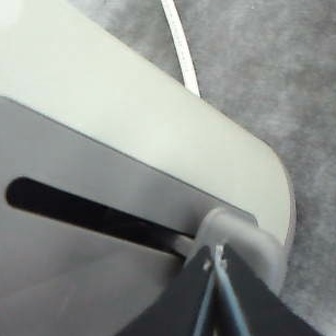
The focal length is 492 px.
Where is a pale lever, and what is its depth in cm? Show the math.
Position in the image: (235, 235)
Endpoints: (197, 230), (286, 265)
Size in the image = √((286 - 197)² + (265 - 230)²) = 96 px
True size ≈ 2.7 cm
Depth = focal length · true size / size in the image = 492 · 2.7 / 96 = 13.8 cm
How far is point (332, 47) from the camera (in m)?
0.232
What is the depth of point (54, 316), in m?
0.115
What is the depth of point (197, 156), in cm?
14.5
